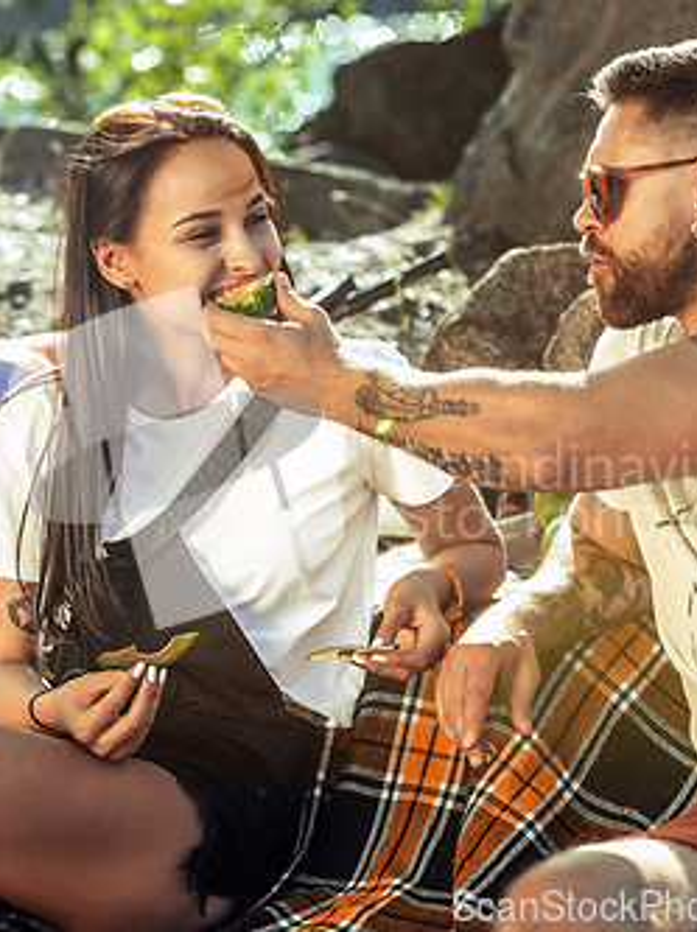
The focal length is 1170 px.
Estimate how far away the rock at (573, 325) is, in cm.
437.9
